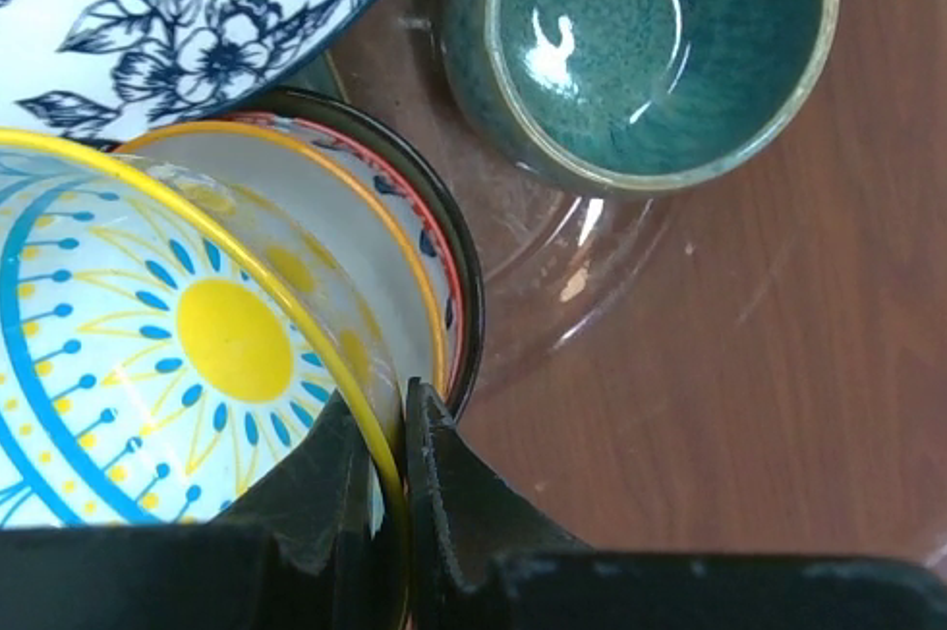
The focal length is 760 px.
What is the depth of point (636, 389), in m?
0.33
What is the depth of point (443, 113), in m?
0.29
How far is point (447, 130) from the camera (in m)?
0.29
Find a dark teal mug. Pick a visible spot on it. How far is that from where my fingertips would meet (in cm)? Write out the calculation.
Where the fingertips would meet: at (390, 395), depth ≈ 14.9 cm
Dark teal mug: at (638, 22), depth ≈ 26.9 cm
Forward = object depth - fingertip depth = 26.9 - 14.9 = 12.0 cm
Right of the fingertips ≈ 8.7 cm
Down from the fingertips ≈ -11.8 cm
Straight-line distance = √(forward² + right² + down²) = √(12.0² + 8.7² + (-11.8)²) = 18.9 cm
